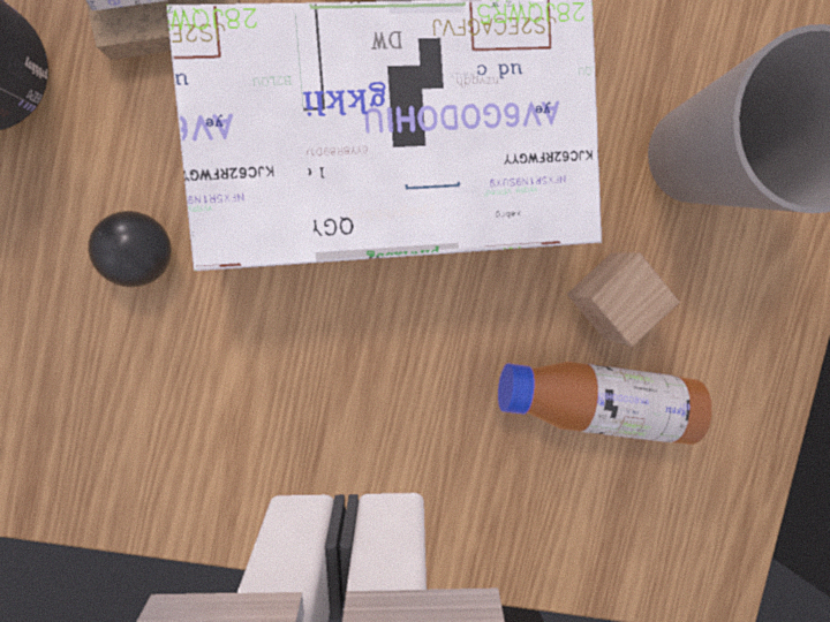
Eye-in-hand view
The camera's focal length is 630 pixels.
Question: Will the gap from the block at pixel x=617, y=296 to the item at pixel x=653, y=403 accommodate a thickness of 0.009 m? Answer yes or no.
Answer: yes

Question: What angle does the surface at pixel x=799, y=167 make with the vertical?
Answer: 8°

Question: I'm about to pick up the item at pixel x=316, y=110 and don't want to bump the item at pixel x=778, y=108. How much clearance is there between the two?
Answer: 0.058 m

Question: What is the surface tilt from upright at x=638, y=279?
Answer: 90°

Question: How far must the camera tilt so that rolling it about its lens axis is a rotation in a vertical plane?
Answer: 80°

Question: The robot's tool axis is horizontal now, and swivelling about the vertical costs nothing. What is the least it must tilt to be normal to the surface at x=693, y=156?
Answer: 7°

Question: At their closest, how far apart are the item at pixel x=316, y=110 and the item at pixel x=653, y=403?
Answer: 0.071 m

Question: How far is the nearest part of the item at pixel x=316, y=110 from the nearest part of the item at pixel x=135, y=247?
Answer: 0.022 m

